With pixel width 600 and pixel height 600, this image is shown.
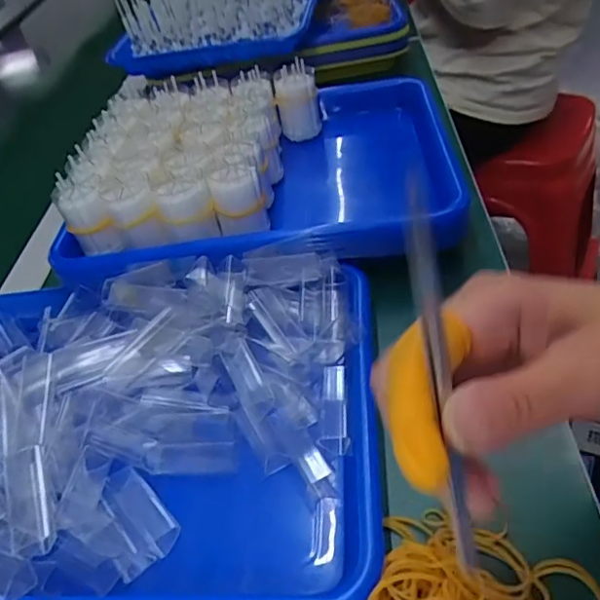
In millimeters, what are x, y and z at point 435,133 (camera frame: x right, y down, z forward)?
(129, -157, 541)

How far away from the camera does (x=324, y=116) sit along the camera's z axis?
597 mm

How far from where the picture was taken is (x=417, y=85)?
1.940 feet

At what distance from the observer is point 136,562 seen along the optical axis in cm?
29.8

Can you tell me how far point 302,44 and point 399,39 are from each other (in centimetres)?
12.7

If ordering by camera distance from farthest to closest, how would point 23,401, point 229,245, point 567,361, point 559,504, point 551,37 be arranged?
point 551,37 > point 229,245 > point 23,401 > point 559,504 > point 567,361

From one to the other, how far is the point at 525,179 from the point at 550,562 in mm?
935

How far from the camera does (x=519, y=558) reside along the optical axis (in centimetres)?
28.0

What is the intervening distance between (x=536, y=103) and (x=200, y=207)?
818 mm

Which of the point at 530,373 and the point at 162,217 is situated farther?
the point at 162,217

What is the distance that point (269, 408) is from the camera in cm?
34.2

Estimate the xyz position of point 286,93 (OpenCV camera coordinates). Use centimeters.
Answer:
(-1.3, -20.5, 56.7)

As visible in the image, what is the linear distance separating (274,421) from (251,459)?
0.026 meters

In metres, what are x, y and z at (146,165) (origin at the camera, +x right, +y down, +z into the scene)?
(-0.125, -0.110, 0.465)

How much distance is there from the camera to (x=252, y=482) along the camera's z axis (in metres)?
0.329

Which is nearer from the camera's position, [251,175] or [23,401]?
[23,401]

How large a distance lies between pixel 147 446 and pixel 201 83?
1.275ft

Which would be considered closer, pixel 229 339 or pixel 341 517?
pixel 341 517

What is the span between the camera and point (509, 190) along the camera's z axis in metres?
1.120

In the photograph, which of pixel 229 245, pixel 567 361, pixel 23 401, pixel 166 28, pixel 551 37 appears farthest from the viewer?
pixel 551 37

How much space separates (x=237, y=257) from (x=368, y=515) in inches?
8.29

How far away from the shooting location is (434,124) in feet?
1.778

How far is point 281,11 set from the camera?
0.767 metres
